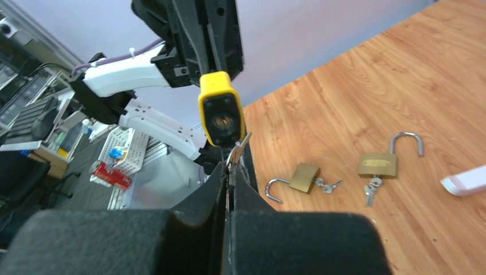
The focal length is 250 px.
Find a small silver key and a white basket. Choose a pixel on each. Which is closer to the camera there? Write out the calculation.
Small silver key: pixel (370, 189), depth ≈ 48.4 cm
White basket: pixel (118, 136), depth ≈ 115.7 cm
Compare the depths: 48.4 < 115.7
Closer: small silver key
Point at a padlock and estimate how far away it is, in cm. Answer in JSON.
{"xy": [377, 163], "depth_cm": 49.5}
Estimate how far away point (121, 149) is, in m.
1.09
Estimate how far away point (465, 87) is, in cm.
51.0
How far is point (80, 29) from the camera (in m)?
0.68
